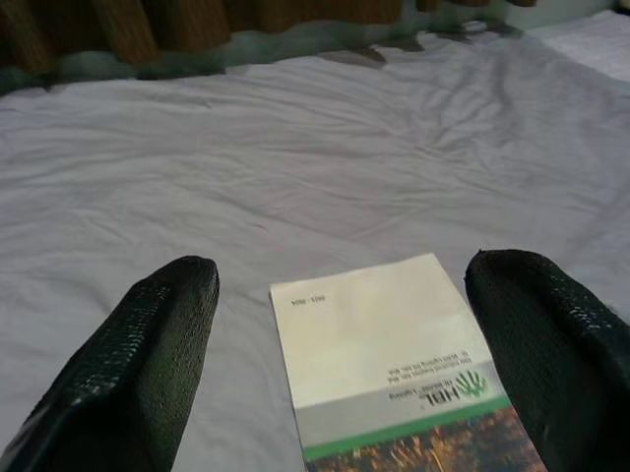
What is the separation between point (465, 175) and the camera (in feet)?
1.990

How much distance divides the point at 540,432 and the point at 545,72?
38.26 inches

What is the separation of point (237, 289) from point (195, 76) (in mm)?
619

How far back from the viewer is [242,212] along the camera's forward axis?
0.555 meters

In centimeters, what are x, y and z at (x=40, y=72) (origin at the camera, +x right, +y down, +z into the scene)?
(-53.0, -31.1, 76.2)

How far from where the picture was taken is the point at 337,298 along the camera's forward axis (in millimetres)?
442

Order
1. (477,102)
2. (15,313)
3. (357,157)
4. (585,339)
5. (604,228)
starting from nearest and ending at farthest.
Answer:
(585,339)
(15,313)
(604,228)
(357,157)
(477,102)

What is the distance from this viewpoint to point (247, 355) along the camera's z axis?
0.394m

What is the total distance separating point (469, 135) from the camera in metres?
0.691

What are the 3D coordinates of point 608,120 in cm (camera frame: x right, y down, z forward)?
(50.8, -20.1, 69.7)

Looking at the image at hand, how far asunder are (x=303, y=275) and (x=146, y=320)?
1.322 feet

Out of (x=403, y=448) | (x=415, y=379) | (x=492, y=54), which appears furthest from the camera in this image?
(x=492, y=54)

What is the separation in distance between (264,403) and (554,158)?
0.564 meters

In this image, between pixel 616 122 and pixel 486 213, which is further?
pixel 616 122

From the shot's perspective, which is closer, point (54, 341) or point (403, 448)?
point (403, 448)

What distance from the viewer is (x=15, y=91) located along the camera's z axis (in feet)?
2.687

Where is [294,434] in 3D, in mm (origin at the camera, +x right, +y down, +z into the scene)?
(-20, 168, 338)

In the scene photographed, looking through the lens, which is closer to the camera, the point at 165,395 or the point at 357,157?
the point at 165,395

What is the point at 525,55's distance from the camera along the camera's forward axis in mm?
911

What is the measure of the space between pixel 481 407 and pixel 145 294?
352mm

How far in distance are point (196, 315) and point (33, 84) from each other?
99.2 cm

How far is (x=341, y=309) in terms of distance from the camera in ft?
1.414

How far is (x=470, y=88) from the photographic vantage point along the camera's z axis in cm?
81.9
